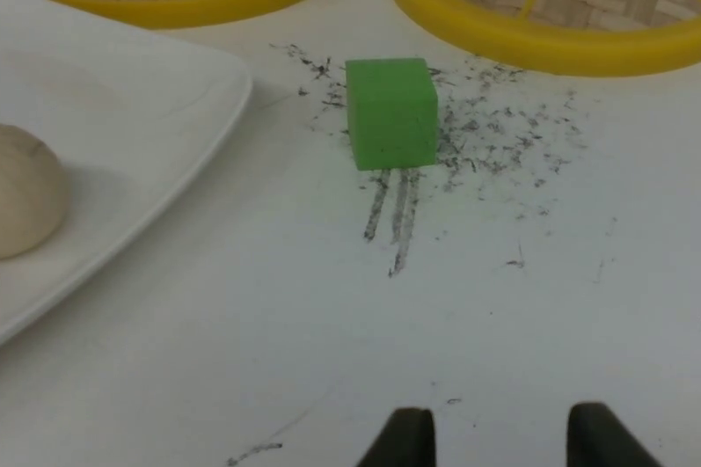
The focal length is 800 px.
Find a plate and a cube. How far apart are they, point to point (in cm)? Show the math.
Plate: at (128, 96), depth ~ 36.1 cm
Cube: at (390, 89), depth ~ 33.2 cm
Difference across the image ~ 12.1 cm
Depth difference = 36.1 - 33.2 = 2.9 cm
Total distance = sqrt(difference across the image**2 + depth difference**2) = sqrt(12.1**2 + 2.9**2) = 12.4 cm
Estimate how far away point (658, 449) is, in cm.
25.2
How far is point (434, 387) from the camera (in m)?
0.263
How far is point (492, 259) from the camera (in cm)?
31.0
